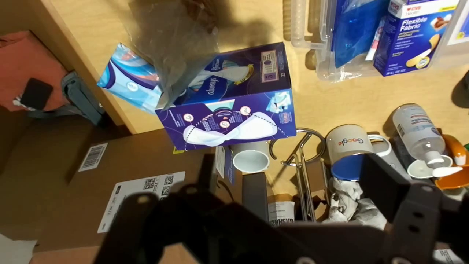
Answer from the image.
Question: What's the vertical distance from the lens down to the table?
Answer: 432 millimeters.

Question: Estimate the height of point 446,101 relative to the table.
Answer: 0 millimeters.

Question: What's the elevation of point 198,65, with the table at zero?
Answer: 47 millimeters.

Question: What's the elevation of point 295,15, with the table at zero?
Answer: 50 millimeters.

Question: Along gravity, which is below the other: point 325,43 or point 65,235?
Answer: Point 325,43.

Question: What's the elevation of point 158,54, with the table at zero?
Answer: 115 millimeters.

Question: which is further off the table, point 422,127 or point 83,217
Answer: Point 83,217.

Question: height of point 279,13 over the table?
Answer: 0 millimeters.

